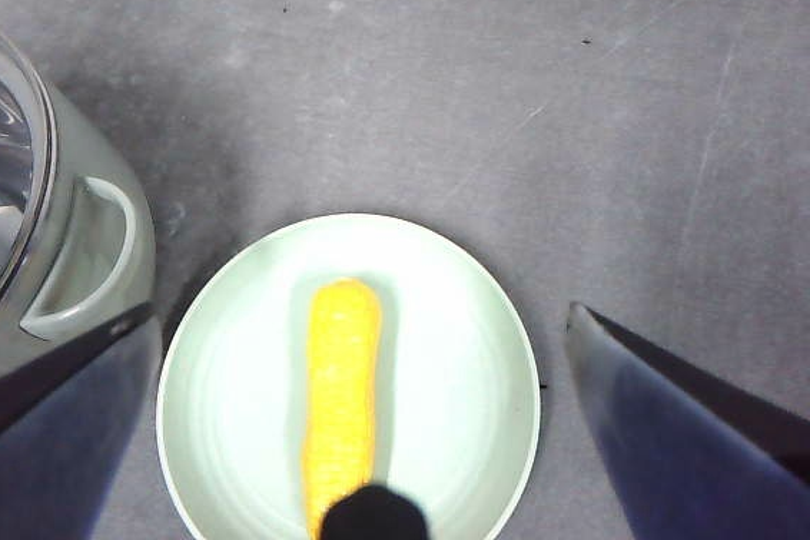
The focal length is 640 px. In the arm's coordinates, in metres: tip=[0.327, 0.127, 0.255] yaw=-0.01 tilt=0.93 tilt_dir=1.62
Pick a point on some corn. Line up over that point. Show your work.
Corn: at (341, 403)
Where the gripper would land: (389, 488)
Offset right in the picture ≈ -0.023 m
Offset up in the picture ≈ 0.034 m
Picture right, in the arm's axes = (cos(yaw), sin(yaw)) = (cos(-0.01), sin(-0.01)) = (1.000, -0.010)
Picture up, in the arm's axes = (-sin(yaw), cos(yaw)) = (0.010, 1.000)
Move = offset right × picture right + offset up × picture up = -0.023 × (1.000, -0.010) + 0.034 × (0.010, 1.000) = (-0.023, 0.034) m
Target = tip + move = (0.327, 0.127) + (-0.023, 0.034) = (0.304, 0.161) m
Distance to move = √((-0.023)² + 0.034²) = 0.041 m
Lined up to begin with (within 0.02 m)? 0.041 ≥ 0.02, so no
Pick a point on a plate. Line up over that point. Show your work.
Plate: at (468, 338)
Where the gripper would land: (389, 488)
Offset right in the picture ≈ 0.045 m
Offset up in the picture ≈ 0.075 m
Picture right, in the arm's axes = (cos(yaw), sin(yaw)) = (cos(-0.01), sin(-0.01)) = (1.000, -0.010)
Picture up, in the arm's axes = (-sin(yaw), cos(yaw)) = (0.010, 1.000)
Move = offset right × picture right + offset up × picture up = 0.045 × (1.000, -0.010) + 0.075 × (0.010, 1.000) = (0.046, 0.075) m
Target = tip + move = (0.327, 0.127) + (0.046, 0.075) = (0.373, 0.202) m
Distance to move = √(0.046² + 0.075²) = 0.088 m
Lined up to begin with (within 0.02 m)? 0.088 ≥ 0.02, so no
